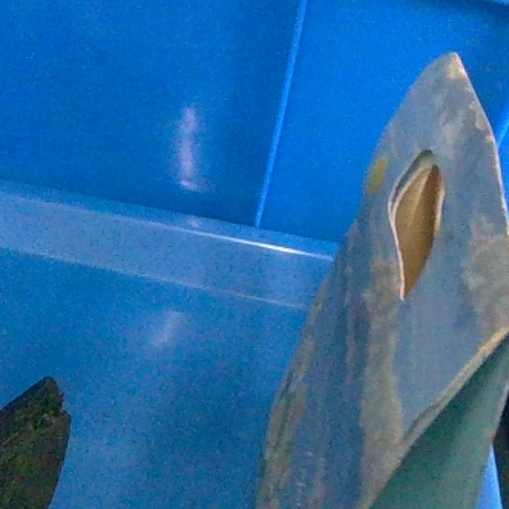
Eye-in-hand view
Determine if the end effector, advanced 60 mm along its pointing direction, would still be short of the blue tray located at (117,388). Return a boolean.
True
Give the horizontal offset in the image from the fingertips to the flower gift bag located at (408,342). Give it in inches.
0.6 in right, roughly.
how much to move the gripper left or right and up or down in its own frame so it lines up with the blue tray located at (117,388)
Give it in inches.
To line the gripper up with the blue tray located at (117,388) in its own frame, it should move 3.0 in left and 4.4 in down.
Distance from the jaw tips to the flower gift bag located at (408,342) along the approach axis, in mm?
12 mm more.
